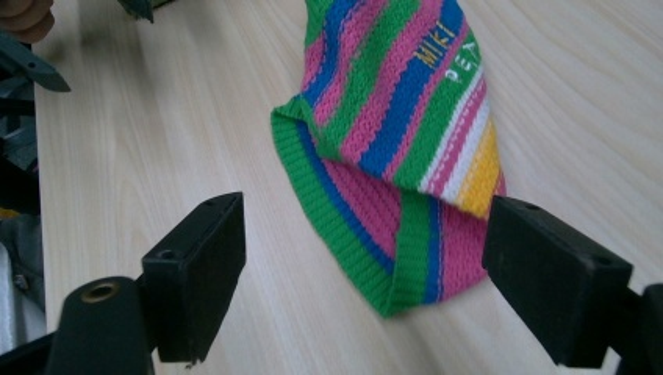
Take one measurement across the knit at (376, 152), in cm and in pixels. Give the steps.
Actual size ≈ 12.1 cm
Edges: (287, 170), (494, 129)
Size in the image = √((494 − 287)² + (170 − 129)²) = 211 px
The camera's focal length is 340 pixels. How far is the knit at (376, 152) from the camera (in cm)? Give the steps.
Depth = focal length × actual size / size in the image = 340 × 12.1 / 211 = 19.5 cm
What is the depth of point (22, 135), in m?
1.177
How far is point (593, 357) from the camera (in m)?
0.067
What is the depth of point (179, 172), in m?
0.237
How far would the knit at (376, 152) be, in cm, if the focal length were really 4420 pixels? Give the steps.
Depth = focal length × actual size / size in the image = 4420 × 12.1 / 211 = 253.5 cm
